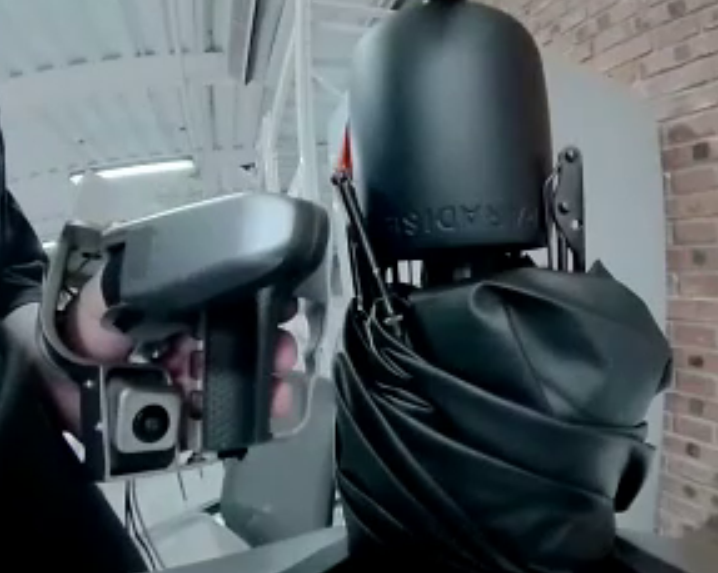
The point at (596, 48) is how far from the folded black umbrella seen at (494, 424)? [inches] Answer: 44.5 in
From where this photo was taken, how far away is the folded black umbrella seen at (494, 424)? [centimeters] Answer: 6.5 cm
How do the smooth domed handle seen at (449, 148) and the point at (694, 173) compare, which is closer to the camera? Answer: The smooth domed handle seen at (449, 148)
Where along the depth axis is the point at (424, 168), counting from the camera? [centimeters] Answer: 8.3 cm
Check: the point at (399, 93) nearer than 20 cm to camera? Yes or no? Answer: Yes
